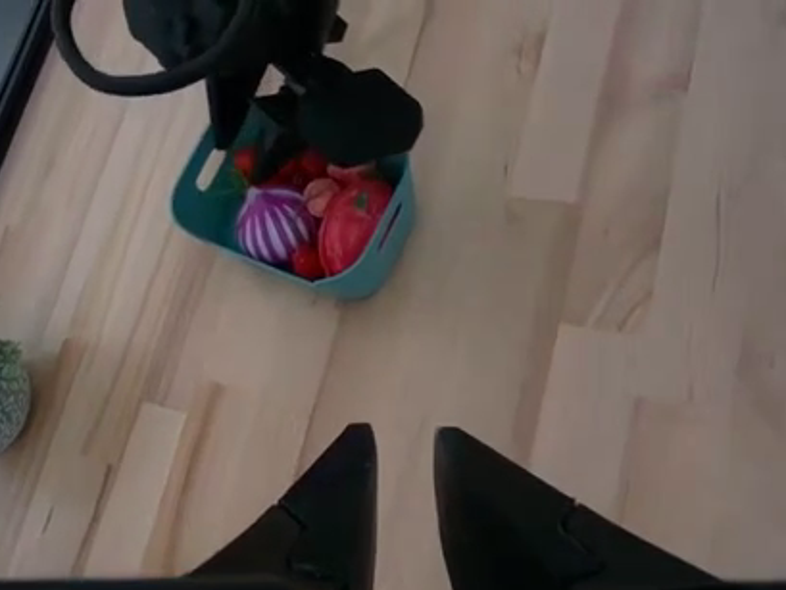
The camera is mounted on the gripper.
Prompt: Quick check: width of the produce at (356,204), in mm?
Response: 33 mm

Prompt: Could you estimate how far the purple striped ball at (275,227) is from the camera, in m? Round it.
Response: 0.41 m

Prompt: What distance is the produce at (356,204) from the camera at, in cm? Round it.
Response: 39 cm

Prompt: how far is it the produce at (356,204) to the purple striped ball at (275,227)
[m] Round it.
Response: 0.06 m

